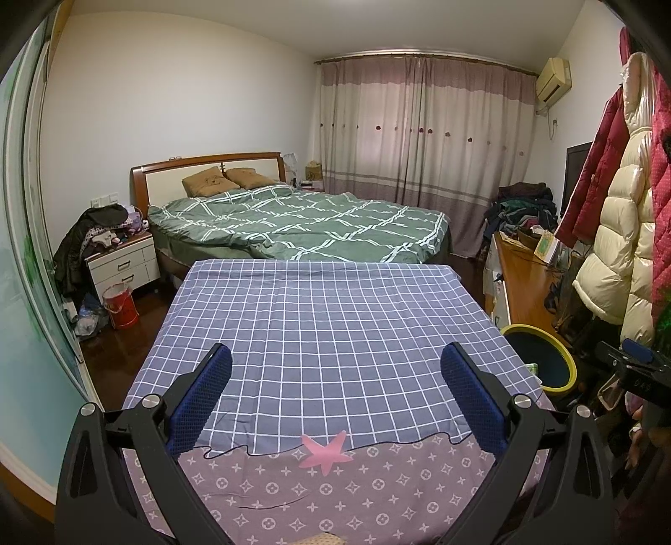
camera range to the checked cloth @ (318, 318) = 0.45 m
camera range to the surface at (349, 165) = 3.28 m
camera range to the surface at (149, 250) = 1.61 m
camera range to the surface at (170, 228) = 1.51 m
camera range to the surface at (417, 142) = 2.75 m
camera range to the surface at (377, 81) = 2.65 m
